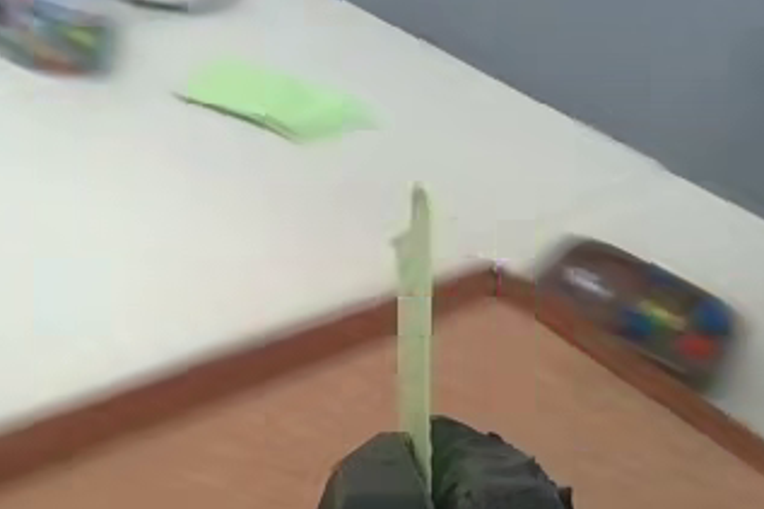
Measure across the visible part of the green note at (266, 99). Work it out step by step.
Real size ≈ 9.2 cm
Opposite edges: (194, 77), (352, 127)
Apparent size = √((352 − 194)² + (127 − 77)²) = 166 px
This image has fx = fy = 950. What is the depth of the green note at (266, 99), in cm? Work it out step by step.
Depth = focal length × real size / apparent size = 950 × 9.2 / 166 = 52.7 cm
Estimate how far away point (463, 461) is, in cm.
8.1
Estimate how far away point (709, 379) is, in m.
0.391
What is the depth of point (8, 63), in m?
0.469
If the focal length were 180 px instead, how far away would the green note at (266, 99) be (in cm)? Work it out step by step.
Depth = focal length × real size / apparent size = 180 × 9.2 / 166 = 10.0 cm
